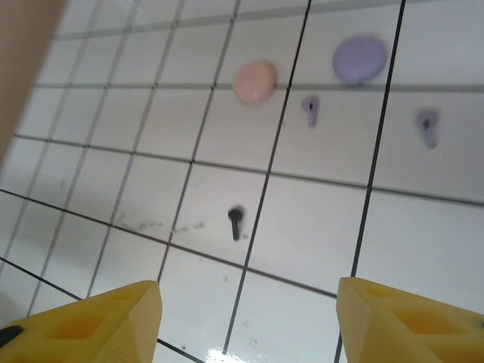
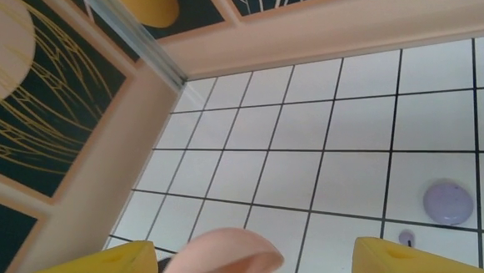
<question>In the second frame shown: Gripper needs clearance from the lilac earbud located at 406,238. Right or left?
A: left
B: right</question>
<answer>A</answer>
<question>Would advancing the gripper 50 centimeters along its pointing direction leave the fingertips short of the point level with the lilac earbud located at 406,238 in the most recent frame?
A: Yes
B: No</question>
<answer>B</answer>
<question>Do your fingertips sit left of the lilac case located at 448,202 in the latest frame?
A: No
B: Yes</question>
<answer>B</answer>
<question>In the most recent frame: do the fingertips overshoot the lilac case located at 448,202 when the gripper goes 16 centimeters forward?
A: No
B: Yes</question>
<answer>A</answer>
